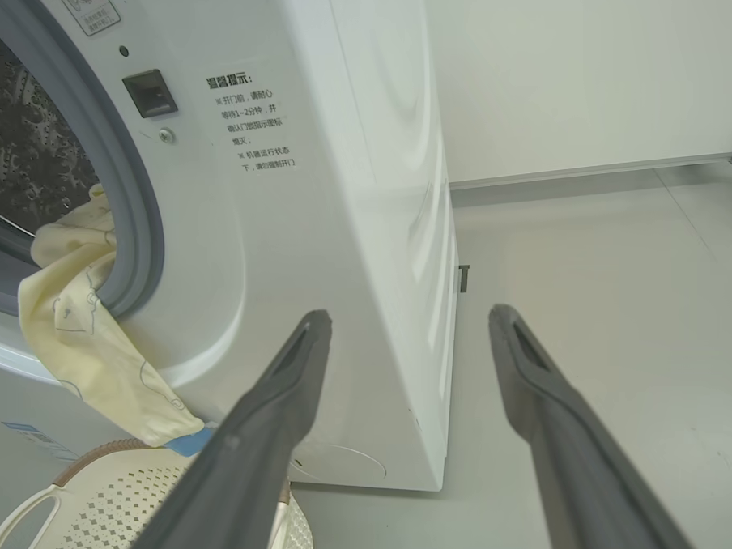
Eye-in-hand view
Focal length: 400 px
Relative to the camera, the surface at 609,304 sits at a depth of 61.1 centimeters.
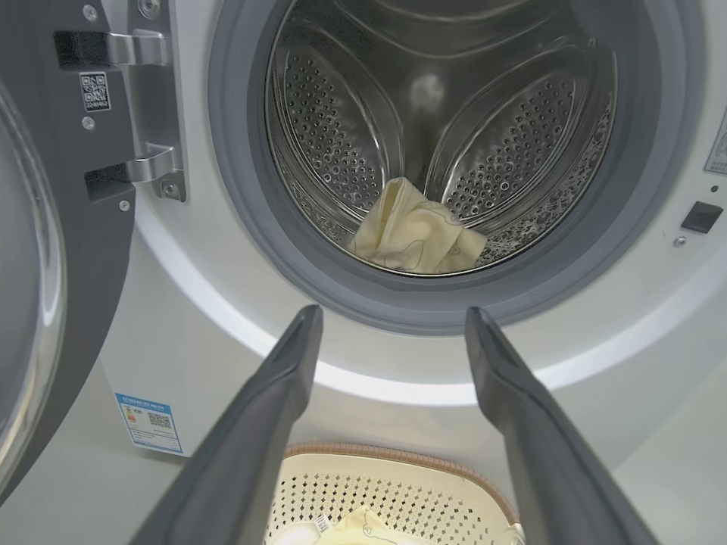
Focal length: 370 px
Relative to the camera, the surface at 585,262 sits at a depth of 28.2 centimeters.
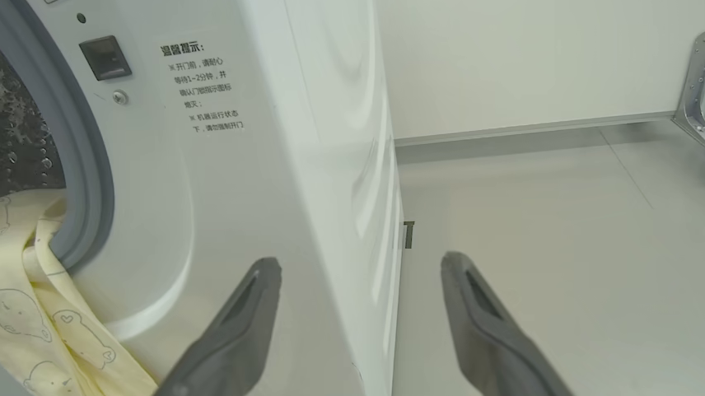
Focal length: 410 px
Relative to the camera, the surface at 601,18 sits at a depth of 70.8 centimeters.
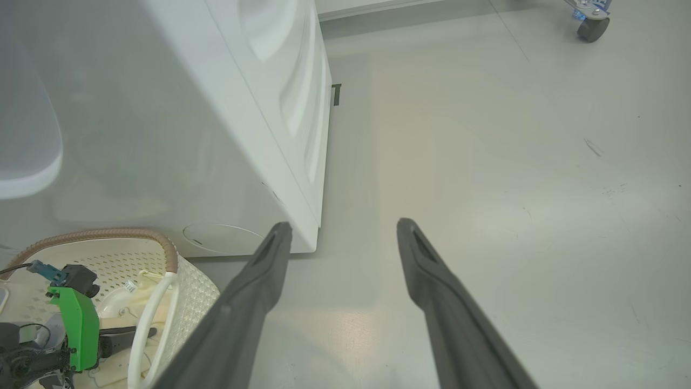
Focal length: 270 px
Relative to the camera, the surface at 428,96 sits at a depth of 57.4 centimeters.
